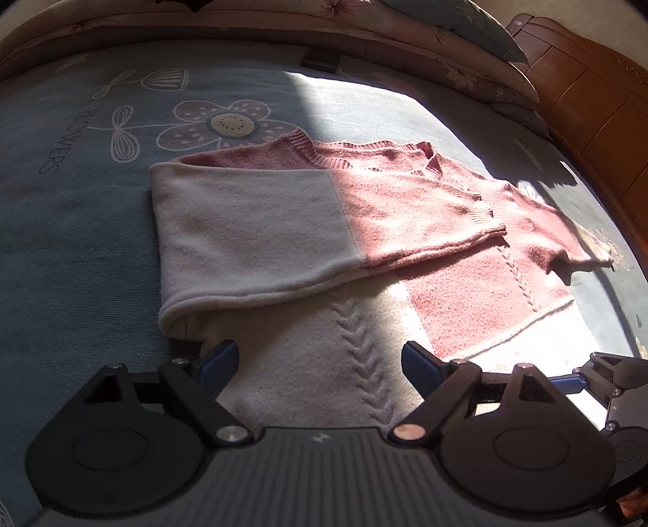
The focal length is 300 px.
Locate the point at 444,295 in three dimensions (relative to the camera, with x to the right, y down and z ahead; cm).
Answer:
(10.5, 1.8, 24.1)

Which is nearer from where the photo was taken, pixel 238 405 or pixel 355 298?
pixel 238 405

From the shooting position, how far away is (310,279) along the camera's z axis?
0.203m

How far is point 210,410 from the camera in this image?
0.070 metres

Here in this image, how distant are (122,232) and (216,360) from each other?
15.4cm

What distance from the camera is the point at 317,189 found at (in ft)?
0.870

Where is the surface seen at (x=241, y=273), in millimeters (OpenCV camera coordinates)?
(-52, 0, 194)

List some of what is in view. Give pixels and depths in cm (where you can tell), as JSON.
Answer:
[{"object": "blue bedspread", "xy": [73, 243], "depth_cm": 17.9}, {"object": "printed flower", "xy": [227, 121], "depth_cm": 31.8}, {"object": "wooden headboard", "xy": [587, 93]}]

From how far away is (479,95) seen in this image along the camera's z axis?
0.816 meters

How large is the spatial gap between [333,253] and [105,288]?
17.1cm

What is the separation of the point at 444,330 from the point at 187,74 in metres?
0.511

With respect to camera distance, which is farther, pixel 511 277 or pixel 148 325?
pixel 511 277

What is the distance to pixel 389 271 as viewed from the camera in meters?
0.238

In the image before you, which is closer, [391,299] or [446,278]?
[391,299]

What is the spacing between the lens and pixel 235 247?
0.679 ft

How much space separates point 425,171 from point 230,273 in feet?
0.939

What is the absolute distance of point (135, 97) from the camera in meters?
0.315

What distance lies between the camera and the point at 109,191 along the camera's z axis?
8.47 inches
